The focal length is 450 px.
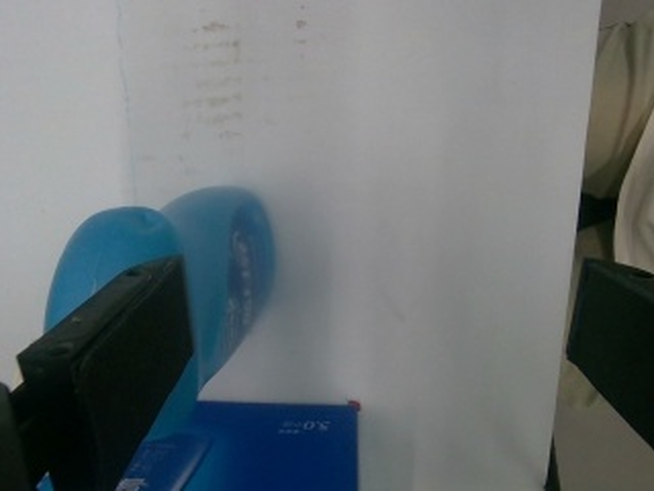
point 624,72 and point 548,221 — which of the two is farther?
point 624,72

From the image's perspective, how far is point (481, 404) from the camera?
0.314 metres

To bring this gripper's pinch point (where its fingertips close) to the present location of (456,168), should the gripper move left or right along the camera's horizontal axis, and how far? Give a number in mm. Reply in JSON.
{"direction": "right", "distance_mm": 72}

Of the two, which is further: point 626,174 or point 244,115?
point 626,174

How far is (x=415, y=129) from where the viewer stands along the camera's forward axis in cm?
28.3

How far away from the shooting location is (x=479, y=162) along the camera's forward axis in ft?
0.930

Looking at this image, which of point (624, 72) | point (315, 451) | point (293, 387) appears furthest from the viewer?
point (624, 72)

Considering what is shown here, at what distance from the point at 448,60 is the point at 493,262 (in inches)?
5.25

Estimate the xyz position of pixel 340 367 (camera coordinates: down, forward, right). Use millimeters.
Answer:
(86, 315, 10)

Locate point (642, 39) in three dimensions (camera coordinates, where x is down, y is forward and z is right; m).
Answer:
(-0.192, 0.406, 0.296)

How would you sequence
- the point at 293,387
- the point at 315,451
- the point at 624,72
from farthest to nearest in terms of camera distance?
the point at 624,72, the point at 293,387, the point at 315,451

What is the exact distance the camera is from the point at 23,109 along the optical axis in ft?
0.960

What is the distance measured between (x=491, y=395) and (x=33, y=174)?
35.0 cm

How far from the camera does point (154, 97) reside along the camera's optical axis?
0.943 ft

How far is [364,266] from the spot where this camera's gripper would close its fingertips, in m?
0.188

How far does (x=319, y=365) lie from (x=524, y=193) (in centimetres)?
18.1

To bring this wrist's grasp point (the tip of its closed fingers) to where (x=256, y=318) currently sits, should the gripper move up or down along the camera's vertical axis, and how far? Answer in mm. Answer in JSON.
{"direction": "down", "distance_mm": 43}

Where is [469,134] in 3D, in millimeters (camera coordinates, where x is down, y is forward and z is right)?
(-71, 281, 91)

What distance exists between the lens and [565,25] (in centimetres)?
26.6

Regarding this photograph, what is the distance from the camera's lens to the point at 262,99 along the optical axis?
11.21 inches

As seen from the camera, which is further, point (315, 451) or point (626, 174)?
point (626, 174)

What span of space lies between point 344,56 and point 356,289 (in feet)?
0.496

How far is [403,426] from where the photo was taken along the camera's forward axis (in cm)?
32.1

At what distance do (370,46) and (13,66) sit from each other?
23.0 centimetres

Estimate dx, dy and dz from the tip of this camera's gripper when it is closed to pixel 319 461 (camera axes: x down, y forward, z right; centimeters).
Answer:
(11.9, 14.5, -1.6)

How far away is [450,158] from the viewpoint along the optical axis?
28.4cm

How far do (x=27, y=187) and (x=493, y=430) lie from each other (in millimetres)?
367
